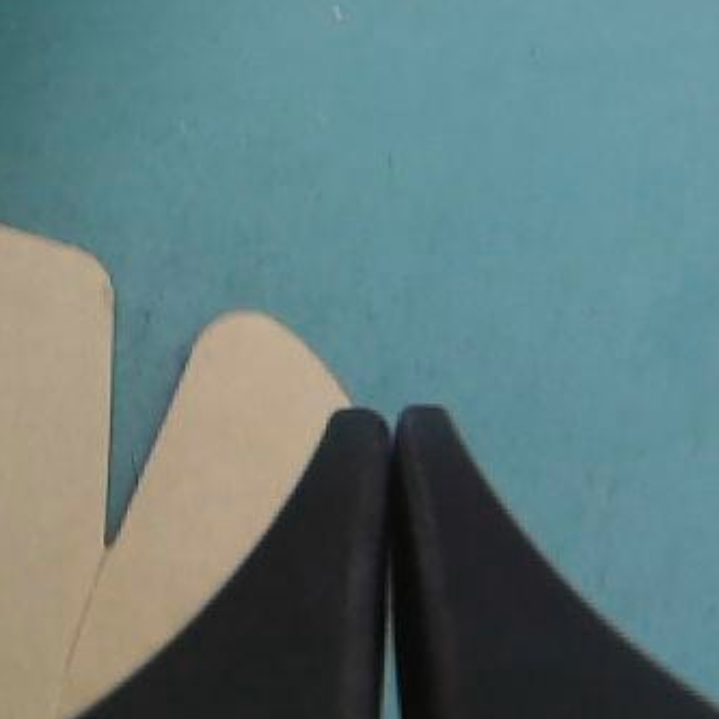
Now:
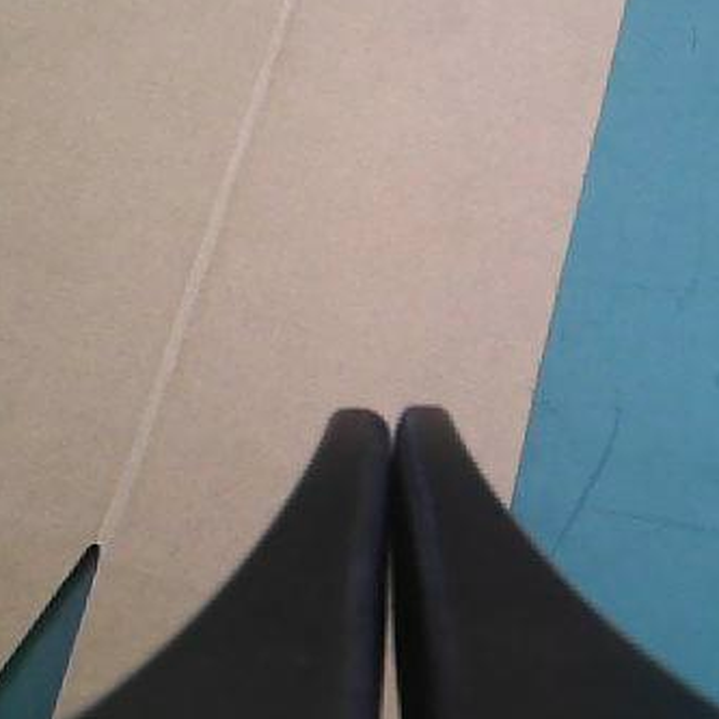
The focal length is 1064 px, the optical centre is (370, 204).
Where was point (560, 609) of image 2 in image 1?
on the gripper
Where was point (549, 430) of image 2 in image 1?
out of view
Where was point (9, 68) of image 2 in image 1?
out of view
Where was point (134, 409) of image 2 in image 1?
out of view
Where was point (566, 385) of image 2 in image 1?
out of view
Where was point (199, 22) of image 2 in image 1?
out of view
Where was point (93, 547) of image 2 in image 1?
out of view
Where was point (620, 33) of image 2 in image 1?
out of view
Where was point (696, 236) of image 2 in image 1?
out of view
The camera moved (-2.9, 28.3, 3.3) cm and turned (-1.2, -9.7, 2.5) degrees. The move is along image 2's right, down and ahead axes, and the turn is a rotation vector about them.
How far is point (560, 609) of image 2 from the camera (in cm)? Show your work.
Same point in image 1: it moves with the camera, so can't triangulate
Depth by eye ≈ 7.9 cm
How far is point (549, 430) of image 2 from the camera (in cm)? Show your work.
Same point in image 1: out of view, so can't triangulate
Depth by eye ≈ 29.3 cm
